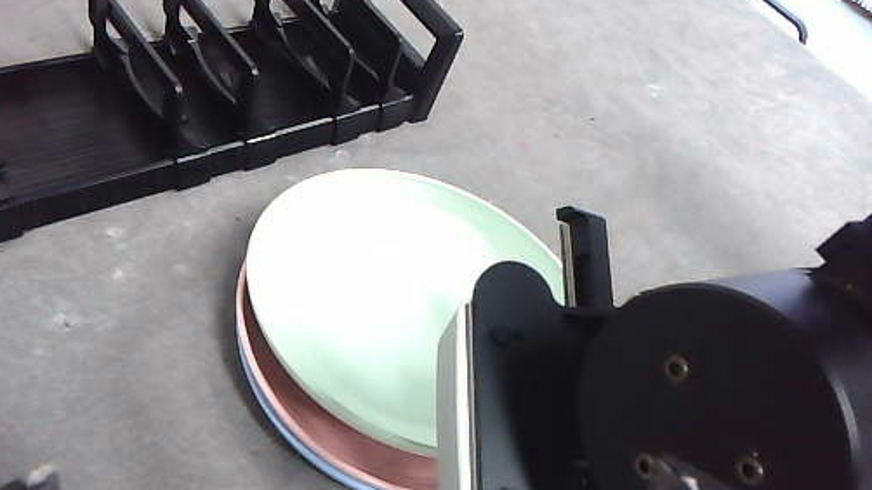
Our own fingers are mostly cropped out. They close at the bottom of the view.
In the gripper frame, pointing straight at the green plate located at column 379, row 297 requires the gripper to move down.
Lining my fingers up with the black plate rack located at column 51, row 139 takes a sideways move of 7 in left.
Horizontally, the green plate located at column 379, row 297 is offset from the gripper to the right.
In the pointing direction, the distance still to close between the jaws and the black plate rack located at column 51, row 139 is 15 in.
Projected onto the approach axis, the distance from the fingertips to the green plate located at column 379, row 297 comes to 12 in.
